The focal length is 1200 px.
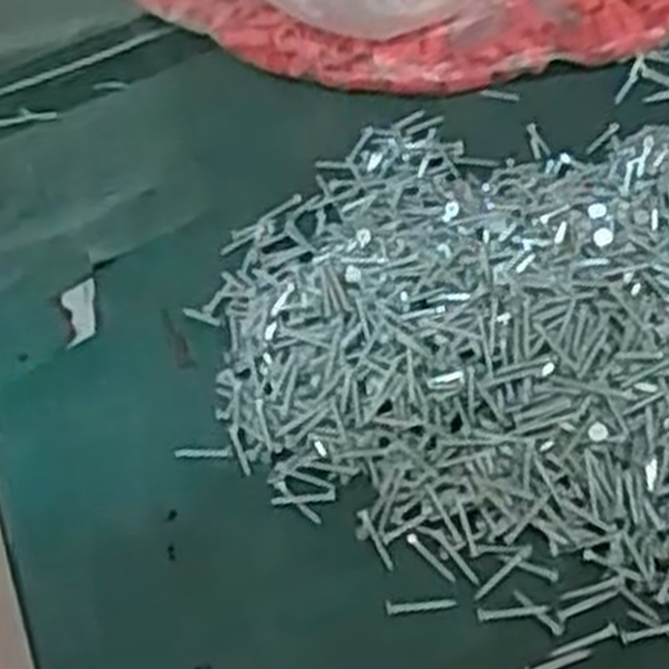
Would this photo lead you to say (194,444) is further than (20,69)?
No

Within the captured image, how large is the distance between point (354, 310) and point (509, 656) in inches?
5.31

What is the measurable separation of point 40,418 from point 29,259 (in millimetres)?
98

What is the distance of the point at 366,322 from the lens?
0.422m

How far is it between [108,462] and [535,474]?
0.498 ft

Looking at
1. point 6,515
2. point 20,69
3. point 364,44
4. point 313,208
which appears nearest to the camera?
point 6,515

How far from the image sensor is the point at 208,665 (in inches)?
14.34

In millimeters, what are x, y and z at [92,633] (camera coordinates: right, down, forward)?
(-74, 92, 380)

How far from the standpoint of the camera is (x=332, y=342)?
0.425 metres

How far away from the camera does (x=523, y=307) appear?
0.401 meters

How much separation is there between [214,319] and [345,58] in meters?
0.169

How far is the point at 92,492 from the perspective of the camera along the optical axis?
0.422 meters

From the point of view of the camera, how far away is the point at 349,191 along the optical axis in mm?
513

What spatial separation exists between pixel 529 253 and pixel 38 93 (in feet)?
1.040

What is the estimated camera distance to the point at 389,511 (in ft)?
1.271

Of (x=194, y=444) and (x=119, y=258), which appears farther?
(x=119, y=258)

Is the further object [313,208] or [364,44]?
[364,44]

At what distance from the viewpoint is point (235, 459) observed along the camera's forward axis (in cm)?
42.1

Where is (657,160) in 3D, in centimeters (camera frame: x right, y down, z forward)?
(12.9, -7.0, 46.9)

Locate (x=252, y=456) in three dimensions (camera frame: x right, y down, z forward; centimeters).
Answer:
(-2.8, 4.2, 41.9)

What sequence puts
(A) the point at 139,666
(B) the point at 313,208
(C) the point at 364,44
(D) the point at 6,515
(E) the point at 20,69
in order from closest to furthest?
(A) the point at 139,666 < (D) the point at 6,515 < (B) the point at 313,208 < (C) the point at 364,44 < (E) the point at 20,69

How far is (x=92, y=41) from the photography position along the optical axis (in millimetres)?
651

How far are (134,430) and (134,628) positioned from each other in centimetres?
8.3
